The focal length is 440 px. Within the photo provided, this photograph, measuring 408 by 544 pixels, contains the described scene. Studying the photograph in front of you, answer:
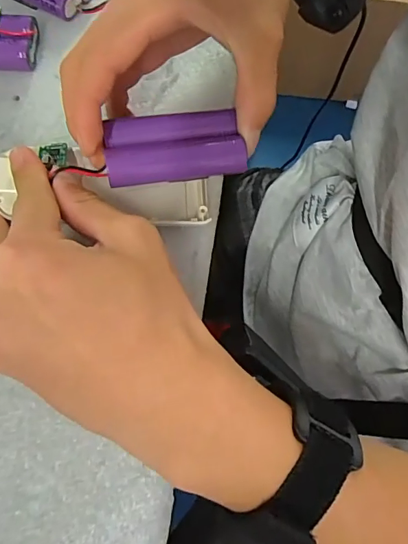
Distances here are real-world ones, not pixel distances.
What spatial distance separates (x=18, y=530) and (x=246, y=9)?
24.0 cm

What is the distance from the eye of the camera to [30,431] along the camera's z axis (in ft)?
0.68

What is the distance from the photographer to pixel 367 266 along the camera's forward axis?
0.32 metres

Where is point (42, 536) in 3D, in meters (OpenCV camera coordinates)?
(-0.066, 0.107, 0.197)

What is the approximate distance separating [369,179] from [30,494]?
0.869 ft

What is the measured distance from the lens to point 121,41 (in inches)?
6.57

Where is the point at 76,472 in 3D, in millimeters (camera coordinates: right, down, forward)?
(-55, 85, 204)

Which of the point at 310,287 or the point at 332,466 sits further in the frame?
the point at 310,287

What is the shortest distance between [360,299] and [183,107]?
0.19m

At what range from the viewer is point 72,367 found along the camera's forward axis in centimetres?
15.9

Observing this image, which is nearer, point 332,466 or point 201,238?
point 332,466

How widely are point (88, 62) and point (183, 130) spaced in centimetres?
5.6

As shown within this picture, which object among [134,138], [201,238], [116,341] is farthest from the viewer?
[201,238]

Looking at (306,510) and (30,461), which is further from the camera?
(30,461)

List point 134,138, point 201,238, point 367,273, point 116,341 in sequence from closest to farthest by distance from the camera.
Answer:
point 116,341 → point 134,138 → point 201,238 → point 367,273

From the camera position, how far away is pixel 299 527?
6.88 inches

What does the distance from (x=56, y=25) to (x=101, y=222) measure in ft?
0.56

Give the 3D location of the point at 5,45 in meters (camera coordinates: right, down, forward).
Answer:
(-0.115, -0.132, 0.242)

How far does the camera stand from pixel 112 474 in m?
0.20

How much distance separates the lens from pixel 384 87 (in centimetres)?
30.6

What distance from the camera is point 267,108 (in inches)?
7.84

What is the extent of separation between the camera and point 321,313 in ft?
1.12

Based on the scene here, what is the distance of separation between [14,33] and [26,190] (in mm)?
128
